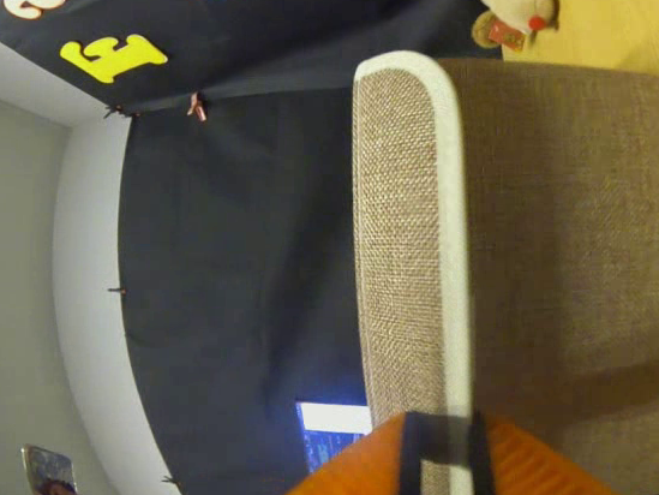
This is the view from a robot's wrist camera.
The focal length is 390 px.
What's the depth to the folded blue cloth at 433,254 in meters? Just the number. No folded blue cloth in this image.
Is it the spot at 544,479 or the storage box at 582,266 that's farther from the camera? storage box at 582,266
